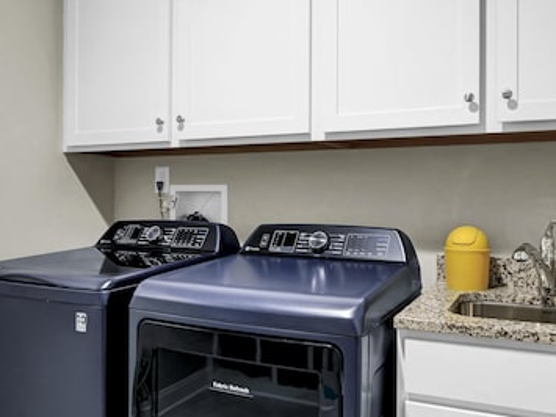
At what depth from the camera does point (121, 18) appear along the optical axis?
218cm

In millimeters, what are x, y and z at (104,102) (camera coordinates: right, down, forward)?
(-732, -451, 2242)

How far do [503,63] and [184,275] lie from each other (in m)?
1.15

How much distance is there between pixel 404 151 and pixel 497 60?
570mm

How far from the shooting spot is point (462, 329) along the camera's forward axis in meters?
1.26

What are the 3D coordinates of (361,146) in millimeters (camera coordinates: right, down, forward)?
(334, -247, 2000)

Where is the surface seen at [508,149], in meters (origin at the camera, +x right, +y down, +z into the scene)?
(0.84, -0.21, 1.77)

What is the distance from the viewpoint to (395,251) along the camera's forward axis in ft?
5.70

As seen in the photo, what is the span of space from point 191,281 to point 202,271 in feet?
0.49

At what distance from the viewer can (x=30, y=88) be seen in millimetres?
2285

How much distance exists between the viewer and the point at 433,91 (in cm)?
155

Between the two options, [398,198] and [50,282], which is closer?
[50,282]

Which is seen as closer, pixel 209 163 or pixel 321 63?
pixel 321 63

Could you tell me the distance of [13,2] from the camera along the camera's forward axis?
7.20 feet

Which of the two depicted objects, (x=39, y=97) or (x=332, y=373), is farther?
(x=39, y=97)

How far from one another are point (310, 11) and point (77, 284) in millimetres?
1165

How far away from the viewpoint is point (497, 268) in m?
1.75

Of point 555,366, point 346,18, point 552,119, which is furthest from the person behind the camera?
point 346,18

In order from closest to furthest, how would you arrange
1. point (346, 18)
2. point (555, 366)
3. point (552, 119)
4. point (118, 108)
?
point (555, 366) → point (552, 119) → point (346, 18) → point (118, 108)

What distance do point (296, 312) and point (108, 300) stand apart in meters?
0.59

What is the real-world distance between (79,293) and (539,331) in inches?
50.2

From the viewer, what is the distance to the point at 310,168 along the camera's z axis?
2166 mm

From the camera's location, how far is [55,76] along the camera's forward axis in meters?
2.40
